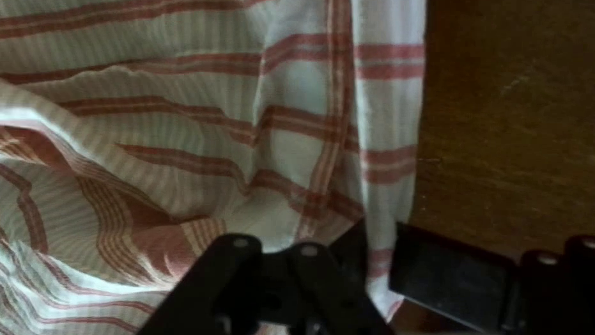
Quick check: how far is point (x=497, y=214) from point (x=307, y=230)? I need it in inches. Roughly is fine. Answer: 5 inches
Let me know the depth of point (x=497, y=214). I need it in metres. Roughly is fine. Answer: 0.24 metres
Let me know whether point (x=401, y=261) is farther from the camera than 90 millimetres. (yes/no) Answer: yes
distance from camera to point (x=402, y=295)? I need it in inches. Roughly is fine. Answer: 4 inches
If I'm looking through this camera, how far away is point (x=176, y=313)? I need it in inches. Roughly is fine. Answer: 4 inches
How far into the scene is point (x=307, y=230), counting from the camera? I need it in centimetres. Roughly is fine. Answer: 18 centimetres
